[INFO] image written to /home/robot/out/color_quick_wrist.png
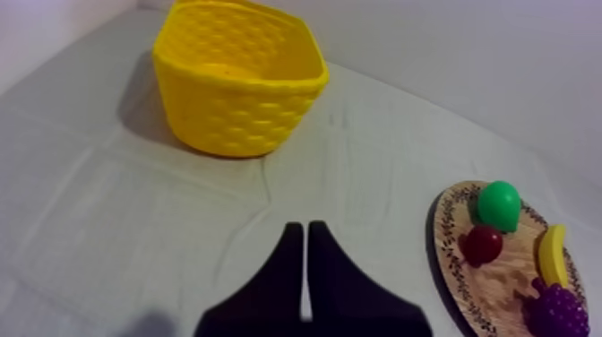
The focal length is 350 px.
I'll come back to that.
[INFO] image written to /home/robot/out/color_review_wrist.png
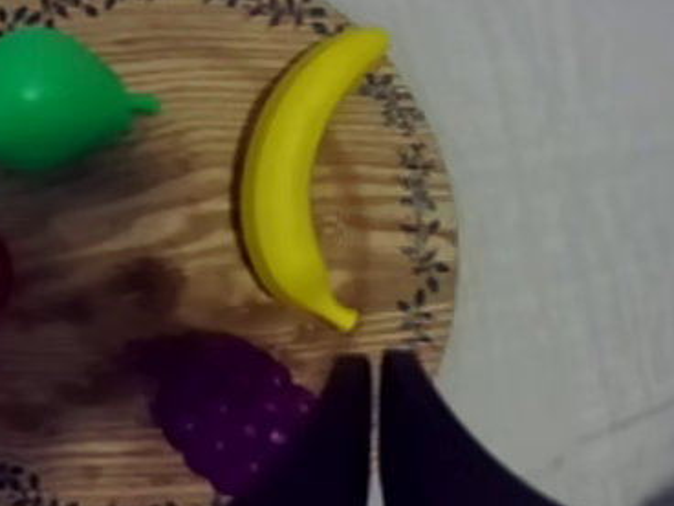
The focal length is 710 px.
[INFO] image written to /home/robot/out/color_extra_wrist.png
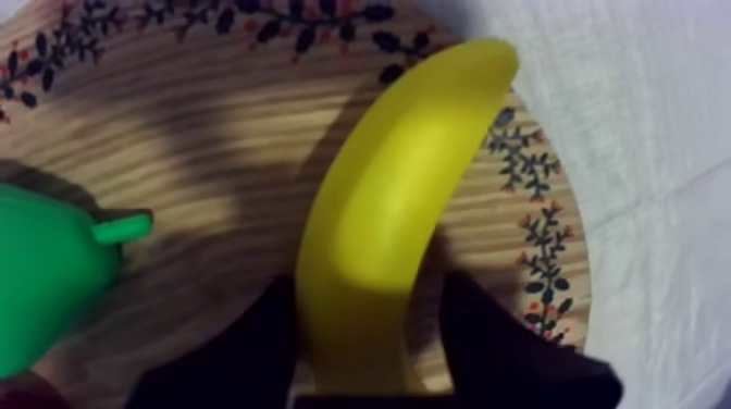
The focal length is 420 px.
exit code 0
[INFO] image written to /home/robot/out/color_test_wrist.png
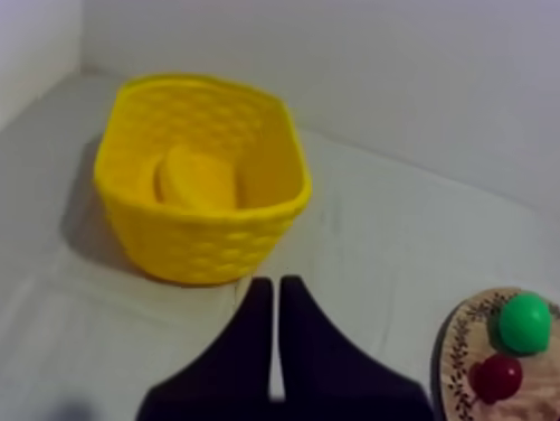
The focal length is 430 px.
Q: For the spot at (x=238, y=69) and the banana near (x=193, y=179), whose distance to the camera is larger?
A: The spot at (x=238, y=69)
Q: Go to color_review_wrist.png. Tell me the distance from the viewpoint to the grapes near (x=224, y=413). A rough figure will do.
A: 329 mm
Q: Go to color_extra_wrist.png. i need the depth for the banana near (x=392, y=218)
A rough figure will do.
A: 107 mm
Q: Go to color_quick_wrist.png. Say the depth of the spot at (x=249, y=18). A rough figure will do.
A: 481 mm
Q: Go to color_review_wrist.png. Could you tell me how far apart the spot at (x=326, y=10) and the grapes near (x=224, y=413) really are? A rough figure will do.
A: 233 mm
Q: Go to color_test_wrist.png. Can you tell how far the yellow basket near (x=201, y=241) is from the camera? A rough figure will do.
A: 353 mm
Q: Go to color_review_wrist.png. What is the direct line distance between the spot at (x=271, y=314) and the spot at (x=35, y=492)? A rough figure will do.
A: 165 mm
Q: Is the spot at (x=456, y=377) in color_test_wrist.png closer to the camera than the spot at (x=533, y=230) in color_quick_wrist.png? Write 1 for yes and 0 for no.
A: 1
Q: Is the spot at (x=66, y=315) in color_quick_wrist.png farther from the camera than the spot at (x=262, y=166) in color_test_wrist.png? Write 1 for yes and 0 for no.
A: 0
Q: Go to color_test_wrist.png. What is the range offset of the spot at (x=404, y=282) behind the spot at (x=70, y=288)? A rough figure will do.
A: 127 mm
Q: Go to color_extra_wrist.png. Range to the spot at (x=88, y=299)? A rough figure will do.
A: 118 mm
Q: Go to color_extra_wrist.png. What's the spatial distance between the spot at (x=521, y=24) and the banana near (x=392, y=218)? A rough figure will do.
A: 112 mm
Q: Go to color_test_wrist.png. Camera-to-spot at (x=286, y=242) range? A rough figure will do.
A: 506 mm
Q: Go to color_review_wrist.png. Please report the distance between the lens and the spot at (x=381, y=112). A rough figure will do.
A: 407 mm
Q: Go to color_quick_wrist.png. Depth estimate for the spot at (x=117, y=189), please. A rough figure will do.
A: 327 mm
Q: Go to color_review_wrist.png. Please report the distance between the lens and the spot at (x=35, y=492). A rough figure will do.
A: 342 mm
